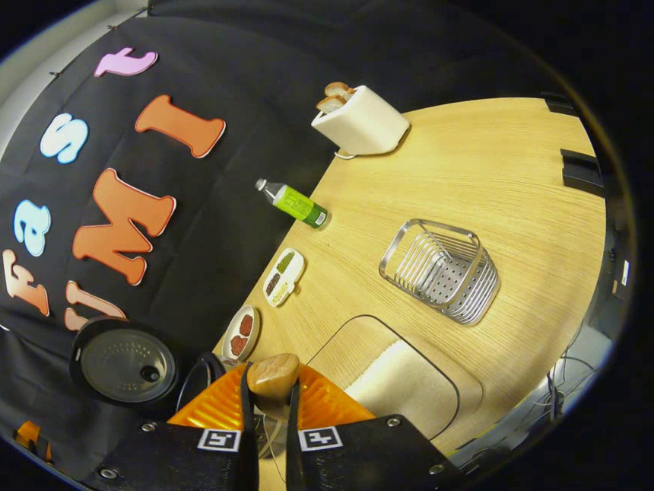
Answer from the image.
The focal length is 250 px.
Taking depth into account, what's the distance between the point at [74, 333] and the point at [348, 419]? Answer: 129.8 cm
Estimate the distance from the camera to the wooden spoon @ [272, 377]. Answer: 9.8 cm
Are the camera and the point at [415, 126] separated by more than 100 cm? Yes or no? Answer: No
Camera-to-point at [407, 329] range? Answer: 30.3 cm
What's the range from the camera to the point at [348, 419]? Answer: 7.8 cm
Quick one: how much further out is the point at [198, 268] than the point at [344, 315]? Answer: 34.4 cm
